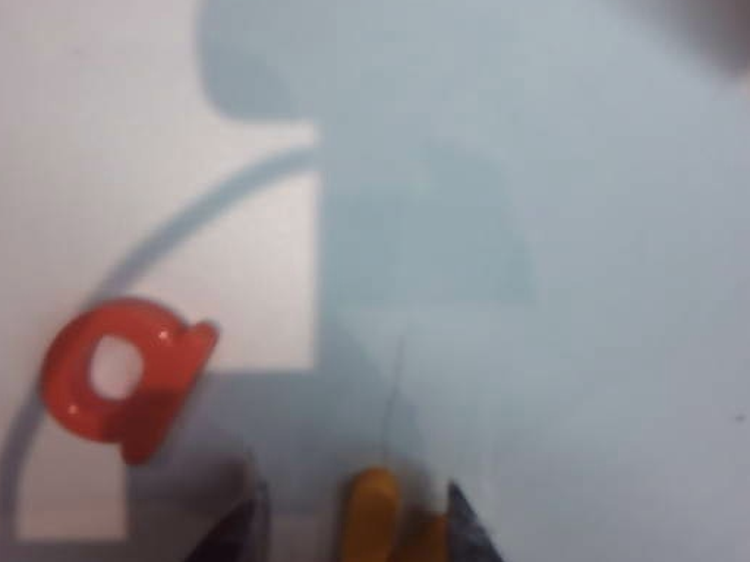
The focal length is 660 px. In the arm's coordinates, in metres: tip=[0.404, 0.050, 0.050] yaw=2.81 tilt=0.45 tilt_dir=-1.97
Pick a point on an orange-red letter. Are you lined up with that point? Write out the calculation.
Orange-red letter: at (122, 375)
Going straight down, the gripper lands at: (359, 458)
Offset right in the image ≈ -0.038 m
Offset up in the image ≈ 0.014 m
Image right, in the arm's axes = (cos(yaw), sin(yaw)) = (cos(2.81), sin(2.81)) = (-0.946, 0.326)
Image up, in the arm's axes = (-sin(yaw), cos(yaw)) = (-0.326, -0.946)
Move = offset right × image right + offset up × image up = -0.038 × (-0.946, 0.326) + 0.014 × (-0.326, -0.946) = (0.031, -0.026) m
Goal = tip + move = (0.404, 0.050) + (0.031, -0.026) = (0.435, 0.024) m
Length of the move = √(0.031² + (-0.026)²) = 0.040 m
Lined up (within 0.02 m)? 0.040 ≥ 0.02, so no
